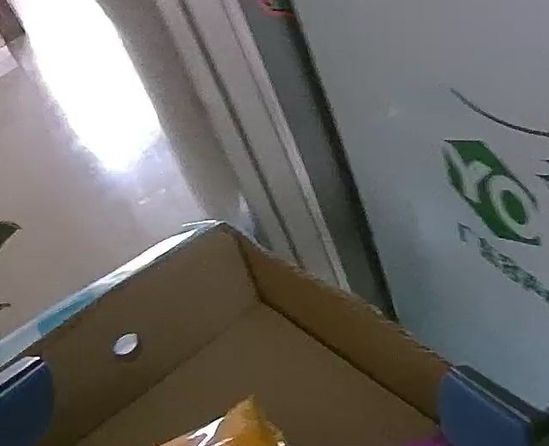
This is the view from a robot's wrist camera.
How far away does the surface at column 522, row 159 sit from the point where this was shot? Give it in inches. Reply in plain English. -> The surface at column 522, row 159 sits 10.0 inches from the camera.
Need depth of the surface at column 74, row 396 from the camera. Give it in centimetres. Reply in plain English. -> The surface at column 74, row 396 is at a depth of 35.7 centimetres.
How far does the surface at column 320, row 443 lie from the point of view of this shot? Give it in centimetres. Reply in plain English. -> The surface at column 320, row 443 appears at a camera distance of 33.5 centimetres.
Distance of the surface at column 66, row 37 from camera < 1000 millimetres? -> No.
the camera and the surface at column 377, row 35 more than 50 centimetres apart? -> No.
